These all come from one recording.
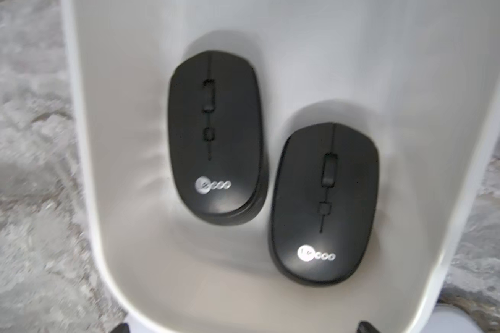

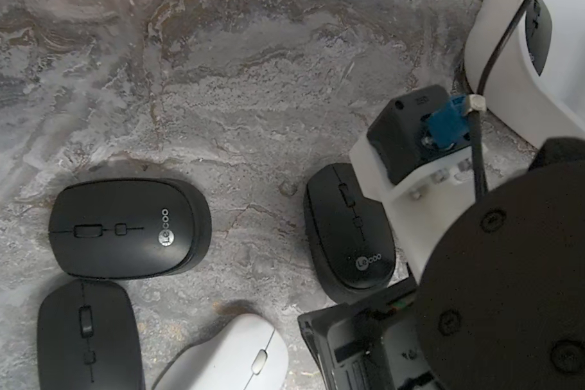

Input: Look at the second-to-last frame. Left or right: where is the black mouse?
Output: right
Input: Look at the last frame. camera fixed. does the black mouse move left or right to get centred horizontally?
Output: right
